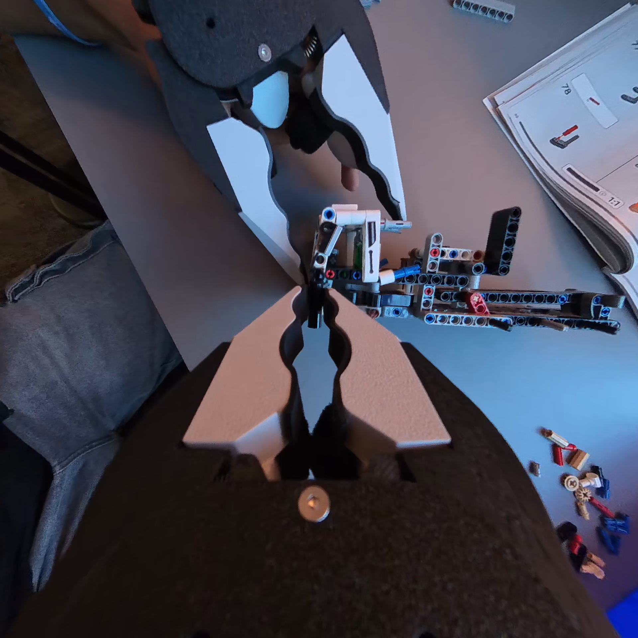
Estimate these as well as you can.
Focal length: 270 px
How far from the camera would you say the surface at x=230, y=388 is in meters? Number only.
0.078
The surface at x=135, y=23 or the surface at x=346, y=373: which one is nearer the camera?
surface at x=346, y=373
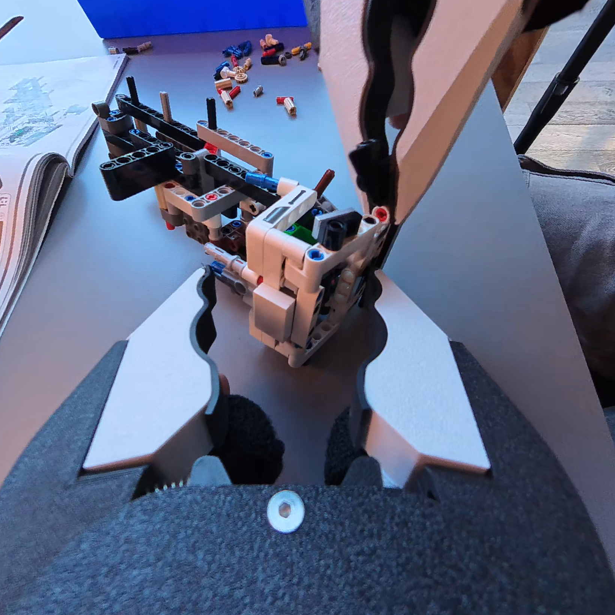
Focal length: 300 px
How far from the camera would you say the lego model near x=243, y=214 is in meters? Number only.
0.156
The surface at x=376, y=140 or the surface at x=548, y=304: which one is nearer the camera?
surface at x=376, y=140
